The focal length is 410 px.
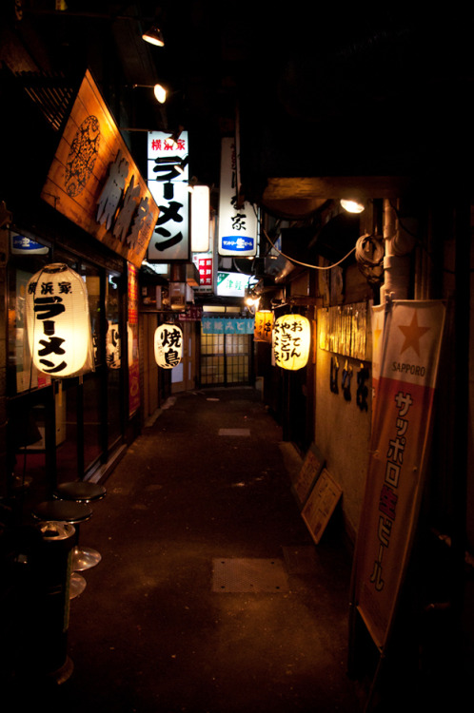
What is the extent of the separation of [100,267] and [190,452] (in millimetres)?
6535

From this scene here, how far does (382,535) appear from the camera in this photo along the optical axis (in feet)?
12.5

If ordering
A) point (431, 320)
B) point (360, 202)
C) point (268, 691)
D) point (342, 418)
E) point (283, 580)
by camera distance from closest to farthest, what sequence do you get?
point (431, 320) → point (268, 691) → point (360, 202) → point (283, 580) → point (342, 418)

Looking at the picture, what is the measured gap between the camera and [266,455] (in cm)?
1308

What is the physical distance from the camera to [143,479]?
429 inches

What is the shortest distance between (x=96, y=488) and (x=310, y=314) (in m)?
6.83

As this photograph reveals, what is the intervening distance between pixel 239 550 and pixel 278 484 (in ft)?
11.4

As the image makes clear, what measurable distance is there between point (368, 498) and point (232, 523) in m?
5.01

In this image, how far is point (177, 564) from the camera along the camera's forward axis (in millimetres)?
6910

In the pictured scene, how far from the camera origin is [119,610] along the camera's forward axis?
18.7ft

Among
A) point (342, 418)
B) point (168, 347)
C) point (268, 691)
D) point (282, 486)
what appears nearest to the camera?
point (268, 691)

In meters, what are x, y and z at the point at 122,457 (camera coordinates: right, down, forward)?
(-3.50, 3.10, 12.45)

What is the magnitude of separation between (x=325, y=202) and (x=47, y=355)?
617 centimetres

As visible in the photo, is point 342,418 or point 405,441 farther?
point 342,418

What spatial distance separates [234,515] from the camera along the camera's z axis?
348 inches

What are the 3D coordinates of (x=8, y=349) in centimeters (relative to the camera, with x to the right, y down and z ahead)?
(-299, -9, 532)

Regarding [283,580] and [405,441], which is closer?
[405,441]

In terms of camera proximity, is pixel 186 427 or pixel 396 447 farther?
pixel 186 427

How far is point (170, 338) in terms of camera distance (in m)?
14.5

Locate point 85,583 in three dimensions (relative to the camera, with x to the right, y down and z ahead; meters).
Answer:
(-2.33, 3.49, 6.26)

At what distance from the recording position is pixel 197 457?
12875 mm

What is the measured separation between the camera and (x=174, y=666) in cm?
473

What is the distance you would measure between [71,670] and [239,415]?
14.7 metres
